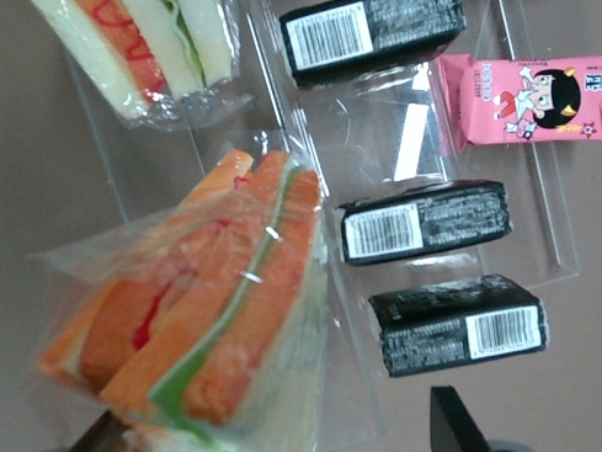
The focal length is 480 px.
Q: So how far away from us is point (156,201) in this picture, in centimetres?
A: Maybe 34.1 centimetres.
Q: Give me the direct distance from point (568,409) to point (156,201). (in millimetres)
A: It's about 354 millimetres.
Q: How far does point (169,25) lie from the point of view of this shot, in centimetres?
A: Its depth is about 16.1 centimetres.
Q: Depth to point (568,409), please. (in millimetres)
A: Point (568,409) sits about 362 millimetres away.
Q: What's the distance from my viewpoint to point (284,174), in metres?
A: Around 0.173 metres.
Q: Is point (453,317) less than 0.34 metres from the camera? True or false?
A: true
